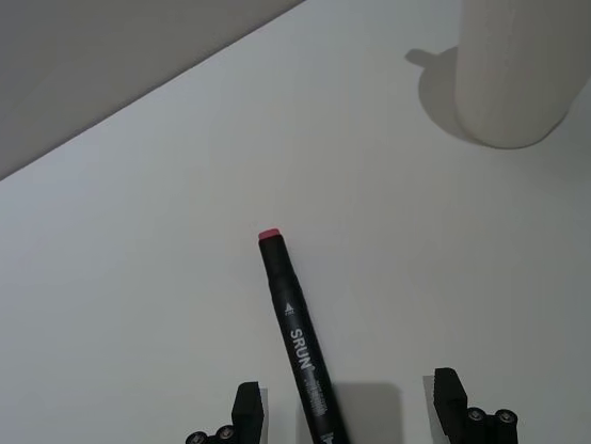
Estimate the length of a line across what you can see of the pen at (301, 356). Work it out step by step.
Actual size: about 1.4 cm
Edge pixels: (289, 360), (320, 351)
Size in the image = sqrt((320 - 289)^2 + (360 - 351)^2) = 32 px
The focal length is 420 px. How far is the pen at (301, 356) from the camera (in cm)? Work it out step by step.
Depth = focal length * actual size / size in the image = 420 * 1.4 / 32 = 18.4 cm
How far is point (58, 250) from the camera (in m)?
0.23
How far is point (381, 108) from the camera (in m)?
0.27
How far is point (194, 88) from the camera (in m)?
0.28
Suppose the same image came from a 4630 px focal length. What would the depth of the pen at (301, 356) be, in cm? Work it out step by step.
Depth = focal length * actual size / size in the image = 4630 * 1.4 / 32 = 202.6 cm
